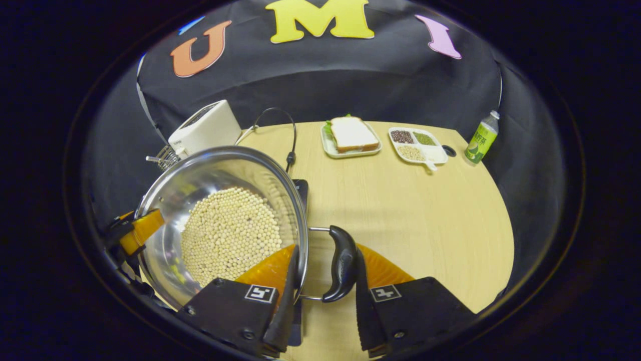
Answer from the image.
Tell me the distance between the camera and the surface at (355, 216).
The surface at (355, 216) sits about 29 centimetres away.
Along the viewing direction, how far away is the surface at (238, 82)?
I'd estimate 41 centimetres.
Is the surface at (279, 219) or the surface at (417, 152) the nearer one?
The surface at (279, 219) is the nearer one.
